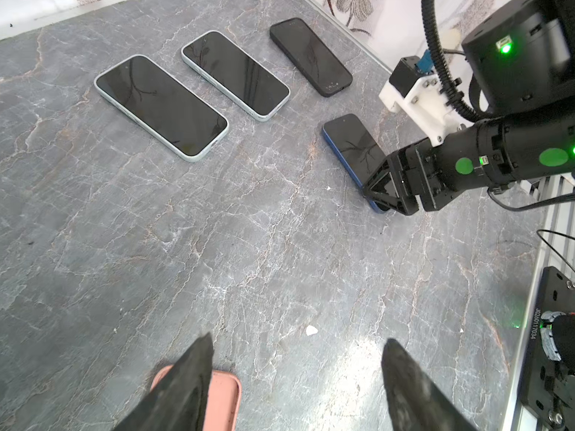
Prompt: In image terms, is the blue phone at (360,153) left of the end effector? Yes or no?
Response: No

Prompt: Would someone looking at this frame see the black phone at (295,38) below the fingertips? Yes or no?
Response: No

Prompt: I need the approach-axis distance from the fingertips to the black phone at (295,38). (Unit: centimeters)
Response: 42.5 cm

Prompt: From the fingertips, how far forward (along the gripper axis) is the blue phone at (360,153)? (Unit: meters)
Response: 0.290 m

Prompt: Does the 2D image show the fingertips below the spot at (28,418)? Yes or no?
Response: No

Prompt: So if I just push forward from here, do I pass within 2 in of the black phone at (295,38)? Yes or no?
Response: No

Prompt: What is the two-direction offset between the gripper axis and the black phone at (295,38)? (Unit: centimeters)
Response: Right 0.2 cm / up 13.8 cm

